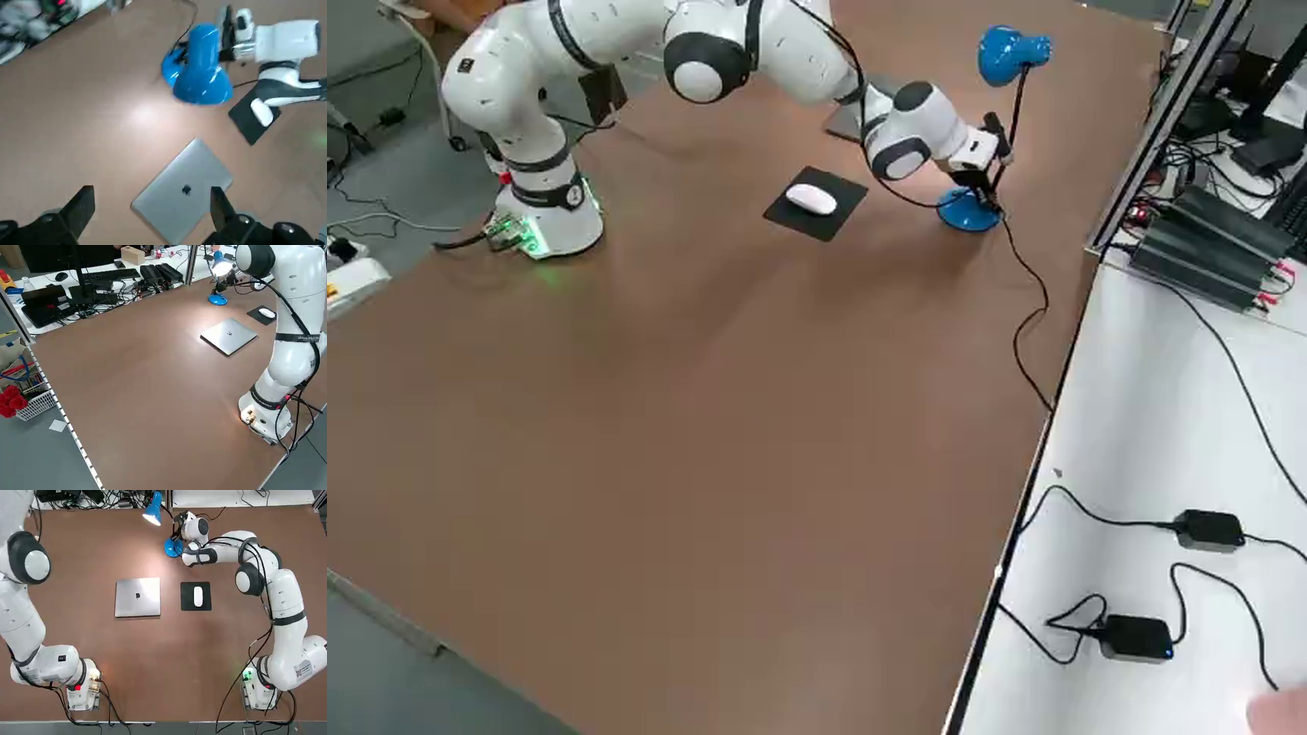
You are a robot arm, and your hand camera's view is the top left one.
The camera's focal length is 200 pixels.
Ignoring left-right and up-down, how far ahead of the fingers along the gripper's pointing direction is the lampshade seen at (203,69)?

0.208 m

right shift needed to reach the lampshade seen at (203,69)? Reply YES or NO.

YES

